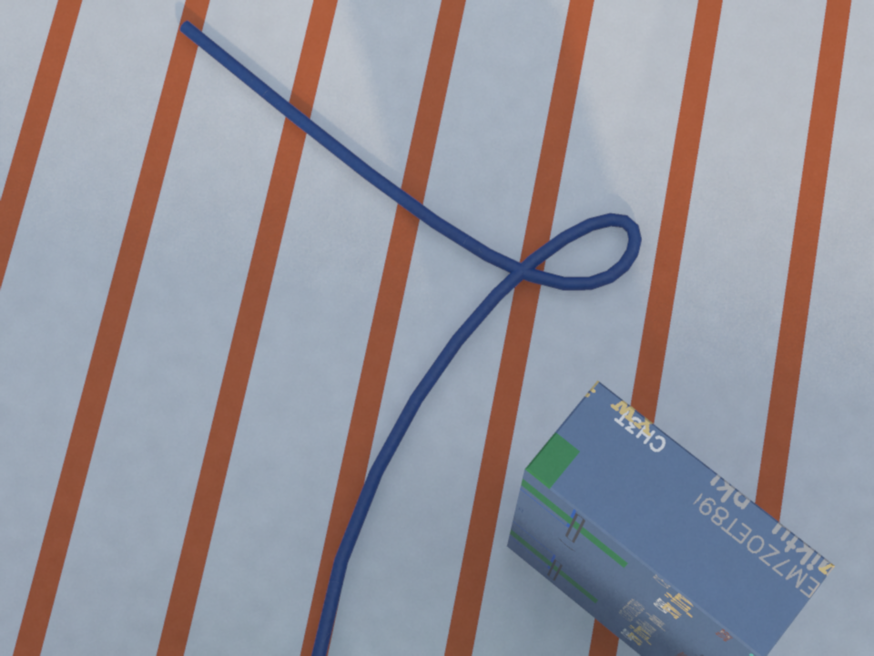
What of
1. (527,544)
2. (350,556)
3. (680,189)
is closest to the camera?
(527,544)

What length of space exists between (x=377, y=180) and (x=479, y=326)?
0.08 m

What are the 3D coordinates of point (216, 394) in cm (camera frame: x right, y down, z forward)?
(-9.8, 2.9, 70.4)

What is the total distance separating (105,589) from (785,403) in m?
0.31

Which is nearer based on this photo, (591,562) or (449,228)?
(591,562)

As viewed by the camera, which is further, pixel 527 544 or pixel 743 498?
pixel 527 544

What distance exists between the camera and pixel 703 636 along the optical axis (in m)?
0.53

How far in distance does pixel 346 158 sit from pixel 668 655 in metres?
0.27

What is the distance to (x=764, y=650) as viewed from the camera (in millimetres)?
497

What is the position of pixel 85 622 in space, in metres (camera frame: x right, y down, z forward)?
(-0.150, 0.126, 0.678)

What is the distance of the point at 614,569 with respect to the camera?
54.9 cm

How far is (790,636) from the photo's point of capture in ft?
2.21

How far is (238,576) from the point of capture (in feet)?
2.24

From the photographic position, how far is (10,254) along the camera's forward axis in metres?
0.72

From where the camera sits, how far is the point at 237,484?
69.3 cm

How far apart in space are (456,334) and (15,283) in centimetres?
20.1

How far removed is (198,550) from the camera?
0.69 m
